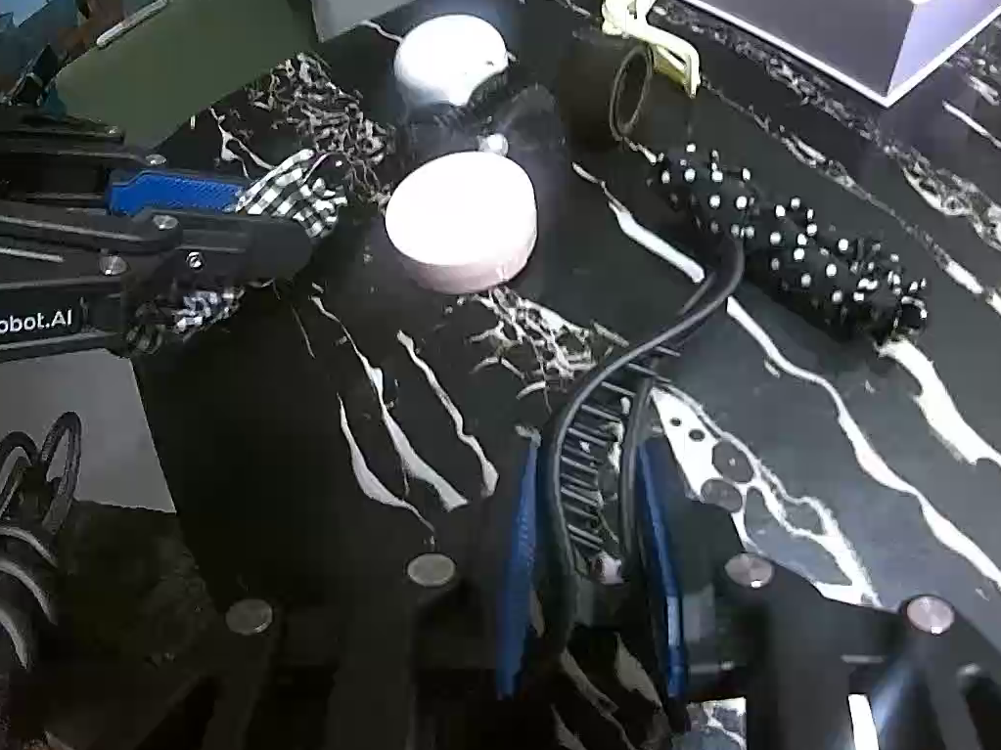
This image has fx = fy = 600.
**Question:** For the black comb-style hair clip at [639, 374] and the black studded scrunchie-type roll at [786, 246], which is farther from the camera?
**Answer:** The black studded scrunchie-type roll is deeper.

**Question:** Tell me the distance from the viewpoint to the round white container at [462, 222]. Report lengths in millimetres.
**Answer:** I'd say 189 mm.

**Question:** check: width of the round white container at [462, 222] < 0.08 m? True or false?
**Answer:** true

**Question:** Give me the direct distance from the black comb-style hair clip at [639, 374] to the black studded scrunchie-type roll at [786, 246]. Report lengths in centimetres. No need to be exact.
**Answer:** Close to 7 cm.

